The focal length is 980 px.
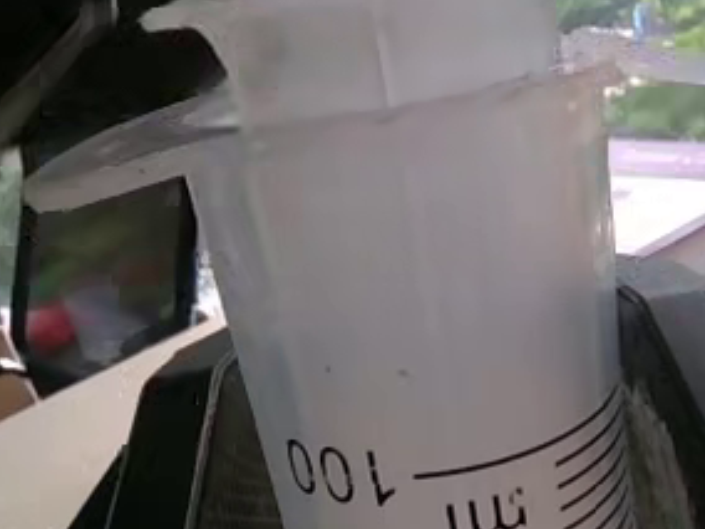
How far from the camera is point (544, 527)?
0.263ft

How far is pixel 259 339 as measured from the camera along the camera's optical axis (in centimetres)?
8.0

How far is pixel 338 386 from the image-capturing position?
0.076 meters

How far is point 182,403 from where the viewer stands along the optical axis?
0.082m

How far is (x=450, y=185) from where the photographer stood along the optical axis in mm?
72

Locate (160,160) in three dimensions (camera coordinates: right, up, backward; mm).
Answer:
(-15, 8, -78)

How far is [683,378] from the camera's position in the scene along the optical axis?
7.3cm

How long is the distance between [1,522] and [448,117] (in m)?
0.546

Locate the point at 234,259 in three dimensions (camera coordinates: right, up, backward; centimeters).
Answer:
(-0.9, 0.0, -7.9)

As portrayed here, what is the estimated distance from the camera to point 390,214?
0.072 m

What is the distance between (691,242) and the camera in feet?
1.410

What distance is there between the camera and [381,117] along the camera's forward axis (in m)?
0.071

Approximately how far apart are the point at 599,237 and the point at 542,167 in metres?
0.011

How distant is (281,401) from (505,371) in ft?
0.059

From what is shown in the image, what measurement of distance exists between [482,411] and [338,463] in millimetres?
12

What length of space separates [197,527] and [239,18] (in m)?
0.037

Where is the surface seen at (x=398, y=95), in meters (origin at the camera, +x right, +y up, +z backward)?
(0.003, 0.012, -0.071)
